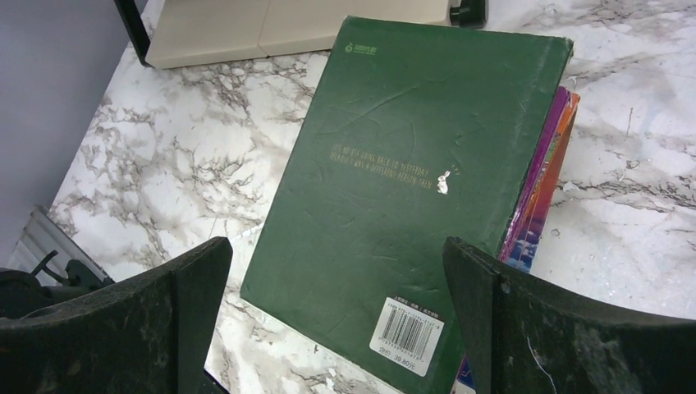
**the spot at pixel column 179, row 16 vs the spot at pixel column 409, row 37, which is further away**
the spot at pixel column 179, row 16

**What distance is the spot at pixel column 363, row 199 from the camera at?**
22.5 cm

**Distance from the spot at pixel column 409, row 37 to the spot at pixel column 569, row 355?**
21.6 cm

**Would you say the spot at pixel column 569, row 355 or the spot at pixel column 163, row 150 is farther from the camera?**
the spot at pixel column 163, row 150

**How long would a straight line from the spot at pixel column 421, row 185 to the spot at pixel column 363, row 199 be?**
3.8 cm

**Distance of the spot at pixel column 421, row 185 from camera < 12 cm? Reply YES or NO.**
NO

**Can you tell how far the spot at pixel column 99, row 180 is from the camera?**
57.3 cm

**Checking: how far is the spot at pixel column 99, row 180 from the spot at pixel column 179, row 16?**
29.1 cm

